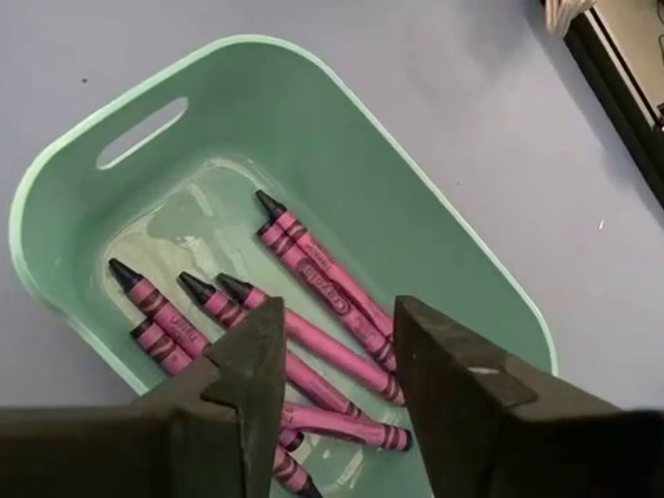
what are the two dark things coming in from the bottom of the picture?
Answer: they're the fingers of a gripper.
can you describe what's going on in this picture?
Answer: a green plastic bin sits on a pale surface with a bunch of pink crayons lying loose inside it. two dark gripper fingers reach in from the bottom of the frame, over some of the crayons. part of a dark-edged object shows in the top right corner.
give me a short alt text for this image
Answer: gripper over pink crayons in a green bin
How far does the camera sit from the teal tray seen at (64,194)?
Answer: 11.2 cm.
